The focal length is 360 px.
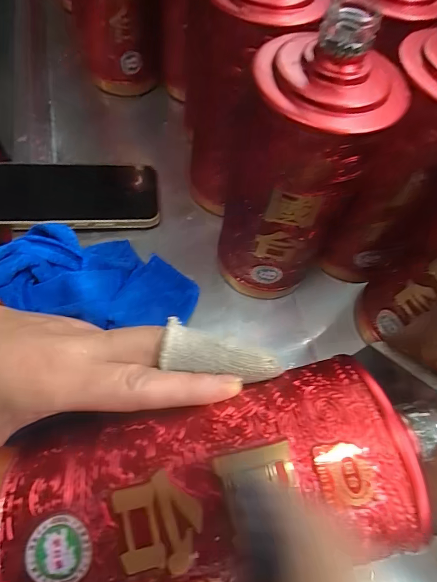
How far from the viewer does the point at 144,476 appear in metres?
0.137

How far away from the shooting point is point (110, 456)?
14.5cm

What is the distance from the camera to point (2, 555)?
0.130m

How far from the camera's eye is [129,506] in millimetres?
132

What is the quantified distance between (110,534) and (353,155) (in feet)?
0.663

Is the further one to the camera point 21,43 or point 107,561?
point 21,43

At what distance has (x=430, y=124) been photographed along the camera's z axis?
21.2cm

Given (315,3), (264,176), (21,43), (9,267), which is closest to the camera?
(264,176)

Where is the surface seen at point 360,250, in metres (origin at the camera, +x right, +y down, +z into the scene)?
(0.118, -0.033, 0.305)

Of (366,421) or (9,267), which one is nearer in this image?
(366,421)

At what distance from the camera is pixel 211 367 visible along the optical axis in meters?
0.164

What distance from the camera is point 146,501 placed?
0.432 ft

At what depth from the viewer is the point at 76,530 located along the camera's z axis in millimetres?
130

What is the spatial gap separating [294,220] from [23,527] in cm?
20.7

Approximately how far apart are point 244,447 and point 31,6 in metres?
0.612

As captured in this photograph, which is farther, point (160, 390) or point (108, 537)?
point (160, 390)

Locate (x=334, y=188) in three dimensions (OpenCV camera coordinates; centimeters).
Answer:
(6.7, -5.9, 21.4)

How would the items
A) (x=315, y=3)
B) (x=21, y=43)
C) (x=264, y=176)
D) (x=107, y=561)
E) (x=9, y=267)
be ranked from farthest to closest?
1. (x=21, y=43)
2. (x=9, y=267)
3. (x=315, y=3)
4. (x=264, y=176)
5. (x=107, y=561)

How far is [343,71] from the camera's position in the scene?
18.2cm

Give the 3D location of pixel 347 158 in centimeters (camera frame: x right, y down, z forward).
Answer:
(6.8, -6.9, 19.3)

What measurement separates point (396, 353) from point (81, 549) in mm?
178

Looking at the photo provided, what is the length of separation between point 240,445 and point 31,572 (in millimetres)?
86

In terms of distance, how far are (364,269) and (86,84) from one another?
396 millimetres
